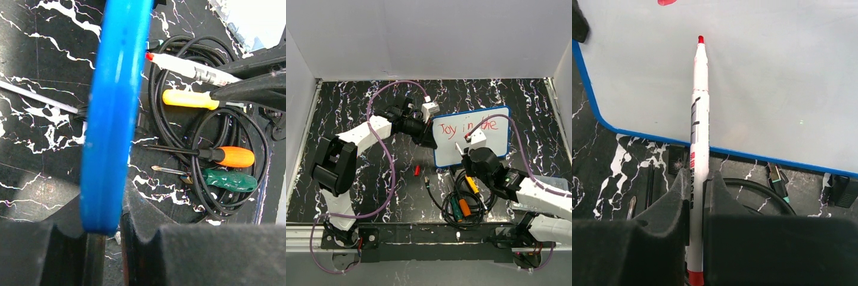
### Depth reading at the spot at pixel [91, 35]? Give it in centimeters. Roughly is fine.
25

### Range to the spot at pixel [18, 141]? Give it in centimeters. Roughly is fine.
21

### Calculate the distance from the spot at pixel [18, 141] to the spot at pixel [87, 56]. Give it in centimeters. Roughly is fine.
11

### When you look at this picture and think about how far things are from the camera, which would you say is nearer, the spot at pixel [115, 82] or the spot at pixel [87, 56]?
spot at pixel [115, 82]

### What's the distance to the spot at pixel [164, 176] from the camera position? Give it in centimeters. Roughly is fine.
30

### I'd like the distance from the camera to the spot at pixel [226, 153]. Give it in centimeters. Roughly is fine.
32

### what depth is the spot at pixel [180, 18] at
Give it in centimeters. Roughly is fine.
33

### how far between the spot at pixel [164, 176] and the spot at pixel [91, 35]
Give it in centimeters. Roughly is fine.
17

